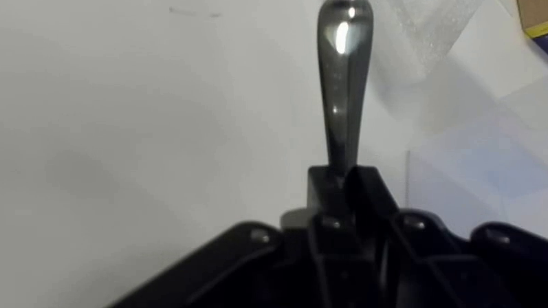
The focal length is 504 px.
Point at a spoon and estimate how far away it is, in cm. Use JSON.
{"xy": [344, 61], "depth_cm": 17.4}
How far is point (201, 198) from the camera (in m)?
0.215
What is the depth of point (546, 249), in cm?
11.6
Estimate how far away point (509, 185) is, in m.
0.374
